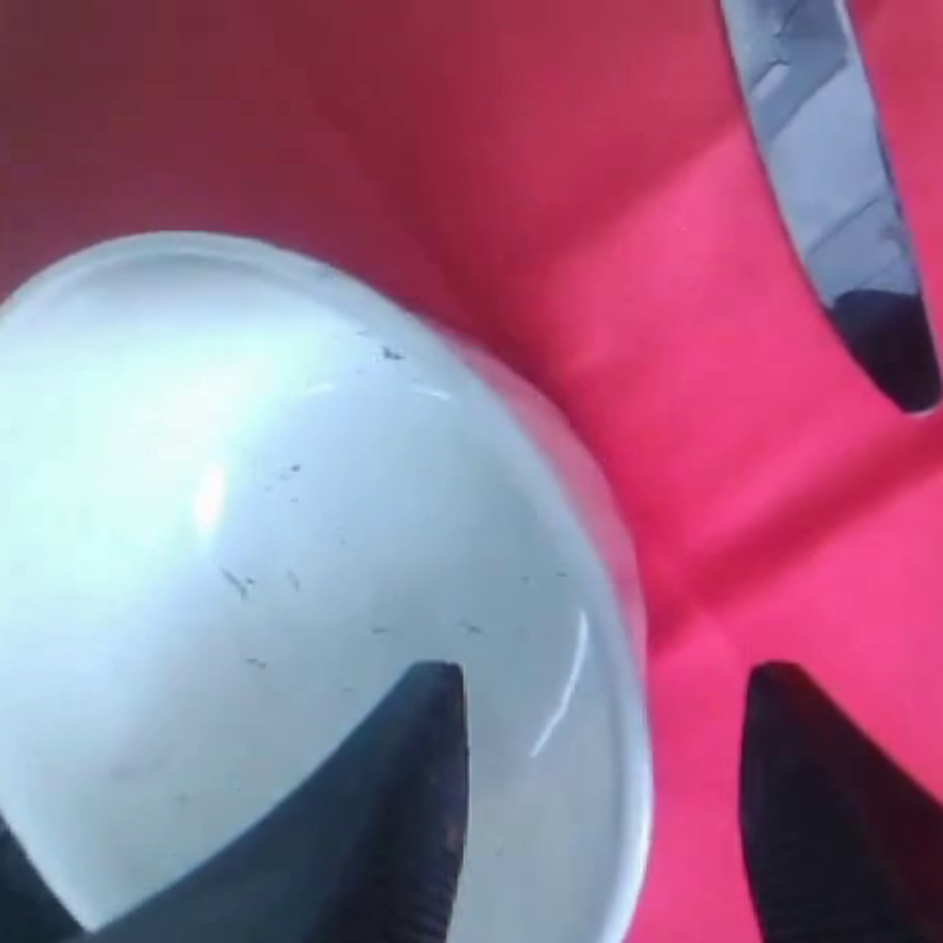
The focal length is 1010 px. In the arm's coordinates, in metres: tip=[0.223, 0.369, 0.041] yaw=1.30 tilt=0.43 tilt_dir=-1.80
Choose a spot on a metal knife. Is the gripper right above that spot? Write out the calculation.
Metal knife: at (830, 188)
Spot straight below the gripper: (610, 702)
Offset right in the picture ≈ 0.009 m
Offset up in the picture ≈ 0.057 m
Picture right, in the arm's axes = (cos(yaw), sin(yaw)) = (cos(1.30), sin(1.30)) = (0.267, 0.964)
Picture up, in the arm's axes = (-sin(yaw), cos(yaw)) = (-0.964, 0.267)
Move = offset right × picture right + offset up × picture up = 0.009 × (0.267, 0.964) + 0.057 × (-0.964, 0.267) = (-0.053, 0.024) m
Goal = tip + move = (0.223, 0.369) + (-0.053, 0.024) = (0.170, 0.393) m
Distance to move = √((-0.053)² + 0.024²) = 0.058 m
Lined up (within 0.02 m)? 0.058 ≥ 0.02, so no
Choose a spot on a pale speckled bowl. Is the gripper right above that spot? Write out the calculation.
Pale speckled bowl: at (252, 596)
Spot straight below the gripper: (610, 702)
Offset right in the picture ≈ -0.090 m
Offset up in the picture ≈ -0.026 m, ignoring height (the point only appears above the landing spot because of the viewpoint)
Picture right, in the arm's axes = (cos(yaw), sin(yaw)) = (cos(1.30), sin(1.30)) = (0.267, 0.964)
Picture up, in the arm's axes = (-sin(yaw), cos(yaw)) = (-0.964, 0.267)
Move = offset right × picture right + offset up × picture up = -0.090 × (0.267, 0.964) + (-0.026) × (-0.964, 0.267) = (0.001, -0.094) m
Goal = tip + move = (0.223, 0.369) + (0.001, -0.094) = (0.224, 0.275) m
Distance to move = √(0.001² + (-0.094)²) = 0.094 m
Lined up (within 0.02 m)? 0.094 ≥ 0.02, so no
